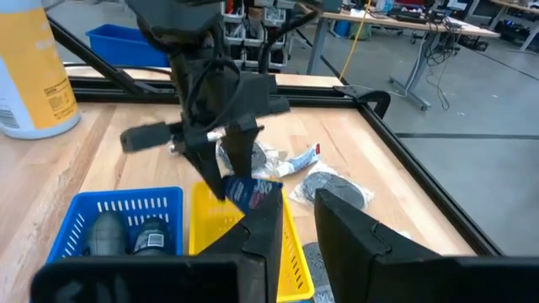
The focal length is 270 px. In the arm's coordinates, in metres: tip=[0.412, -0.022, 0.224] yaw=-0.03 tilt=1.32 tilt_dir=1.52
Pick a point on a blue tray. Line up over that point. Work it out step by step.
Blue tray: pixel (141, 204)
Where the gripper would land: below the image
Gap right in the image ≈ -0.144 m
Gap up in the image ≈ 0.146 m
Image right, in the arm's axes = (cos(yaw), sin(yaw)) = (cos(-0.03), sin(-0.03)) = (1.000, -0.030)
Image up, in the arm's axes = (-sin(yaw), cos(yaw)) = (0.030, 1.000)
Move = gap right × image right + gap up × image up = -0.144 × (1.000, -0.030) + 0.146 × (0.030, 1.000) = (-0.140, 0.150) m
Goal = tip + move = (0.412, -0.022) + (-0.140, 0.150) = (0.272, 0.128) m
Length of the move = √((-0.140)² + 0.150²) = 0.205 m
Lined up before moving (within 0.02 m)? 0.205 ≥ 0.02, so no
